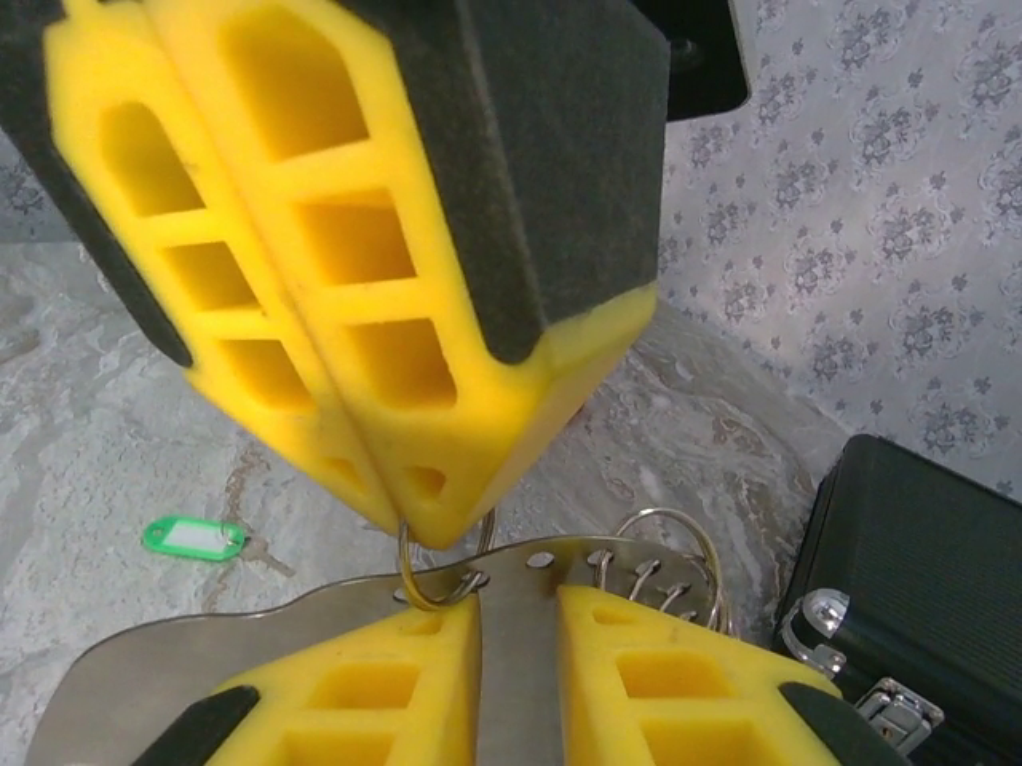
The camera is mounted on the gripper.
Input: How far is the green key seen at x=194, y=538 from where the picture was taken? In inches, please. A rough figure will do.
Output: 12 inches
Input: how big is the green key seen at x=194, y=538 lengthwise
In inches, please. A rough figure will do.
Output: 2 inches
